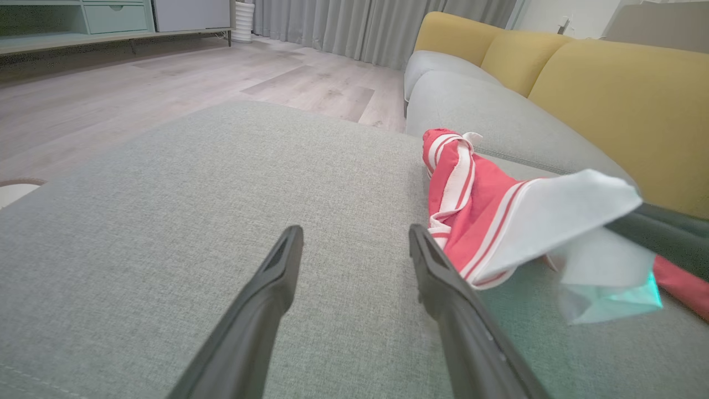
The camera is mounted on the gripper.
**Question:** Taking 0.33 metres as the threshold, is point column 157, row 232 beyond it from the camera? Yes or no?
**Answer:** No

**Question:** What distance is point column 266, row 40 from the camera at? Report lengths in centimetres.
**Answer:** 329.1 centimetres

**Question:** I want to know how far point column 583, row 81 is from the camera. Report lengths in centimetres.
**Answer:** 104.8 centimetres

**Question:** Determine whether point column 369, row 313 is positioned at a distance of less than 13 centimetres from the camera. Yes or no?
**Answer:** No

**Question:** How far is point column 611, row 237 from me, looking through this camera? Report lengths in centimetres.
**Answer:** 9.6 centimetres

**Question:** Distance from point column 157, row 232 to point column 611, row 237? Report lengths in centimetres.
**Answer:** 26.9 centimetres

